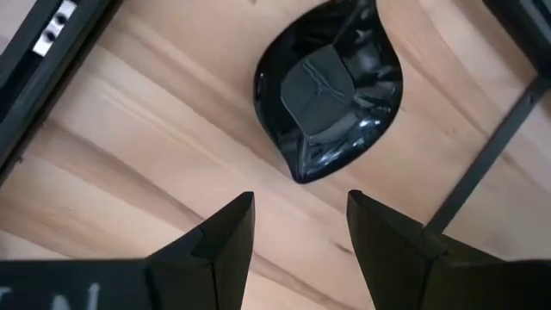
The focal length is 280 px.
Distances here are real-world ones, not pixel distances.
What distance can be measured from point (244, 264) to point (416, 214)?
17.5 cm

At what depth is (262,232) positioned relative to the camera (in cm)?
18.7

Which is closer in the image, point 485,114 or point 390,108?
point 390,108

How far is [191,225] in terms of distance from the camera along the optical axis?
0.174m

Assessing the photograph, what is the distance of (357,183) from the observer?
197 millimetres

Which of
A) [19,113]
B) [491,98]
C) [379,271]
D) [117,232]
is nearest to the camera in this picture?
[379,271]

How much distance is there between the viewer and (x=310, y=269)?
0.203 m

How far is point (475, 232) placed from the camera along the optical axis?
0.777 feet

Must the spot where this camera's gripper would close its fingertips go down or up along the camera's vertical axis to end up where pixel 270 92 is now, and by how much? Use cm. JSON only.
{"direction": "up", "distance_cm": 5.1}

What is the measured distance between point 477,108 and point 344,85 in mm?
134

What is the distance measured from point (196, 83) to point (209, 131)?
28 millimetres

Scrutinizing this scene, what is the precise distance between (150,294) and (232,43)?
0.145 metres

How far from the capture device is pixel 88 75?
14.2 cm

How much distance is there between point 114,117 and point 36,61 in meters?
0.039

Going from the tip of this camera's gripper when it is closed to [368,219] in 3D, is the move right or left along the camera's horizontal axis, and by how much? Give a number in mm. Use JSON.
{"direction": "right", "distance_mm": 18}

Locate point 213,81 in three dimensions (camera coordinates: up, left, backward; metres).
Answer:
(0.043, 0.036, -0.157)

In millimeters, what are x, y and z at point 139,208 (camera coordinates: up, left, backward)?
(-30, 82, -164)

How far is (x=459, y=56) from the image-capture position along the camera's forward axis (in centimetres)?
19.4

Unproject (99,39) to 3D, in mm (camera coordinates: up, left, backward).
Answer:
(60, 90, -139)

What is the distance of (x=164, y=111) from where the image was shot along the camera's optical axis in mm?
155

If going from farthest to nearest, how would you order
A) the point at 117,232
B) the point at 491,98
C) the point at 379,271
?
the point at 491,98
the point at 117,232
the point at 379,271

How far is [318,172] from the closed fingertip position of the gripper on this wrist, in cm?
4.1

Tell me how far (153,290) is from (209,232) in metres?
0.035

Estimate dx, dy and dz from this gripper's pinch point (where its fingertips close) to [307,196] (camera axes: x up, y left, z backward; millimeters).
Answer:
(-8, -10, -80)

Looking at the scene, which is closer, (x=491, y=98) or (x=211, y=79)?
(x=211, y=79)

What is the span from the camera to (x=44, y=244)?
0.509 ft
